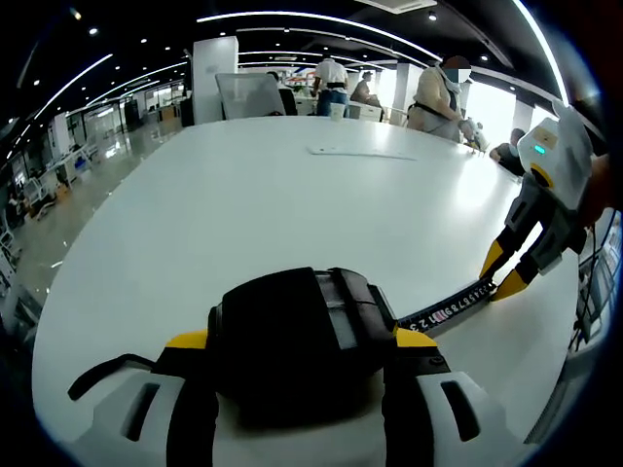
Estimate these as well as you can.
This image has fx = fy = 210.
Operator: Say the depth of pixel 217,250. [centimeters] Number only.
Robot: 19.9
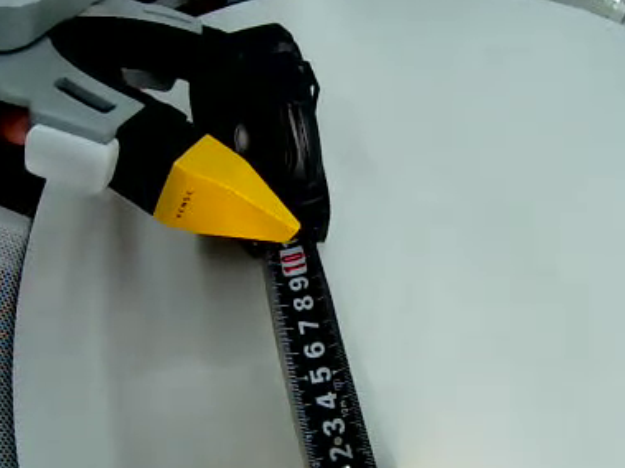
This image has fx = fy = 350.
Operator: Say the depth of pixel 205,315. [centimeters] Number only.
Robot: 15.5
